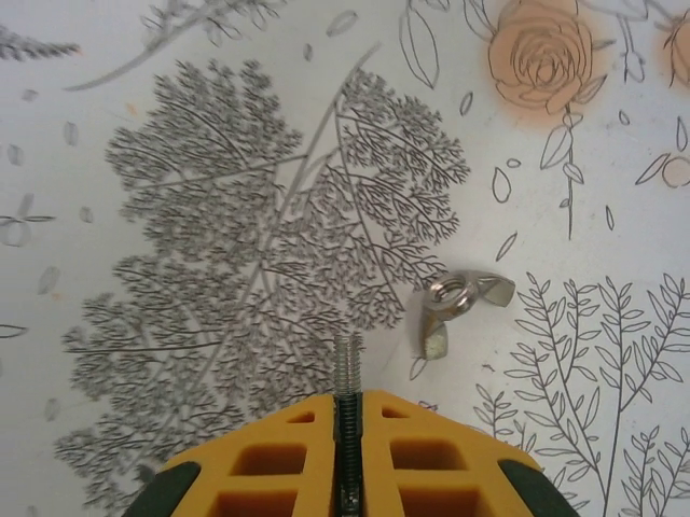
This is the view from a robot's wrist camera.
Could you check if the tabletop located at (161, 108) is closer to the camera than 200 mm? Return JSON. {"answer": true}
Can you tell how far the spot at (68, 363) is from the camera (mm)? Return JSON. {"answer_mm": 108}
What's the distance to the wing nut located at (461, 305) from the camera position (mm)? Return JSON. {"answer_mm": 102}
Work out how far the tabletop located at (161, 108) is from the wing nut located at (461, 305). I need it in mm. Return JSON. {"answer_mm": 90}
